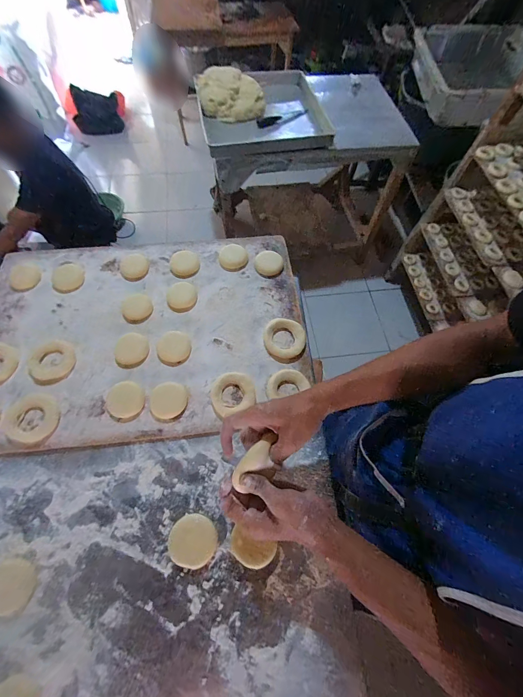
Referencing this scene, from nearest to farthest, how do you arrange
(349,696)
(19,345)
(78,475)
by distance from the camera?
(349,696) → (78,475) → (19,345)

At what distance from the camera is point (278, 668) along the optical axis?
368 mm

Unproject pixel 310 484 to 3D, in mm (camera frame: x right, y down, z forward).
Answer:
(77, 212, 454)

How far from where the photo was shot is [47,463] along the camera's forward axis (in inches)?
18.14

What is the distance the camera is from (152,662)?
367mm

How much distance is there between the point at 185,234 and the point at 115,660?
2234mm

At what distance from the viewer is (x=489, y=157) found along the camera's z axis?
1041 millimetres

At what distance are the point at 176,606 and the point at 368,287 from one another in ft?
5.342

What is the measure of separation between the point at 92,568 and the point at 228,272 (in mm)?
536

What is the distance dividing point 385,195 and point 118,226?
1.531 meters

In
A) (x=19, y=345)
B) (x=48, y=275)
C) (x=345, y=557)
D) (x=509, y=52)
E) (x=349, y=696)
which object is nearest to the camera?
(x=345, y=557)

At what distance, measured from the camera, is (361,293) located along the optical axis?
5.441 ft

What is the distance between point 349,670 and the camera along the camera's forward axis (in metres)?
0.369

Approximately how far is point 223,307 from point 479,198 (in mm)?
1267

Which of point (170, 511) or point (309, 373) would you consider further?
point (309, 373)

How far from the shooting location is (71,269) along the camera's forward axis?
605mm

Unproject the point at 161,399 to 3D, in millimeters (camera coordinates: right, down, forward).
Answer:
(-171, 86, 498)

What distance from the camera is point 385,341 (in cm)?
162.6

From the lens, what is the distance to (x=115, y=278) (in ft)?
1.982

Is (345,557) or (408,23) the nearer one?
(345,557)

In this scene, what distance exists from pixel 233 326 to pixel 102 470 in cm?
32.3

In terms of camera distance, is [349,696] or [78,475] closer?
[349,696]

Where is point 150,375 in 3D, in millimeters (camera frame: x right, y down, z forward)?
(-196, 46, 513)
